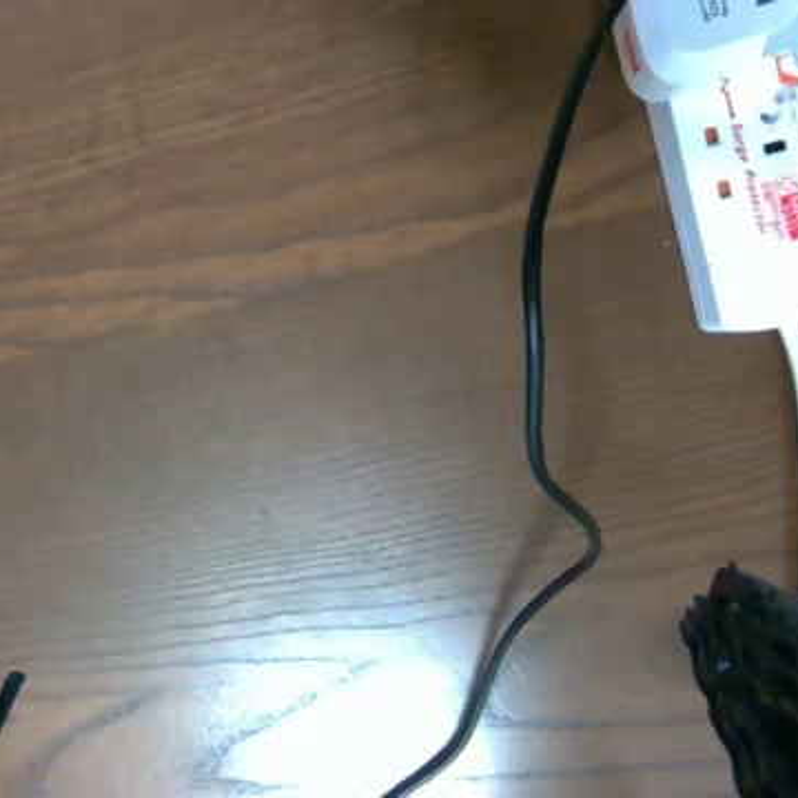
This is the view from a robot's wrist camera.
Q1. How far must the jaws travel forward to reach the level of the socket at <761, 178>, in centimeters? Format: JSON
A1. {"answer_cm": 22.8}

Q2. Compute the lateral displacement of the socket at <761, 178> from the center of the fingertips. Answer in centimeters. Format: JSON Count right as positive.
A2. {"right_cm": 18.1}

